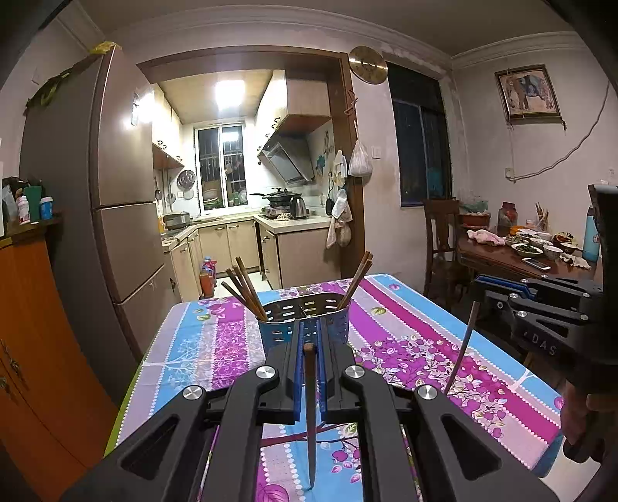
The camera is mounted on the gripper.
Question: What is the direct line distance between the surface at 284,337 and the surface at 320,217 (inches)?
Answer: approx. 72.9 inches

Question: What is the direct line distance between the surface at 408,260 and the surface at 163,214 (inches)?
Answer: approx. 120.2 inches

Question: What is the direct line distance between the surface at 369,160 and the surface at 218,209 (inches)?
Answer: approx. 102.2 inches

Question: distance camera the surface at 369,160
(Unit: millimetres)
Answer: approx. 1483 millimetres

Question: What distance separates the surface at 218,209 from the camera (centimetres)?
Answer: approx. 336.7 centimetres

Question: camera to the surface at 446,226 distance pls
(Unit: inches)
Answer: approx. 72.7 inches

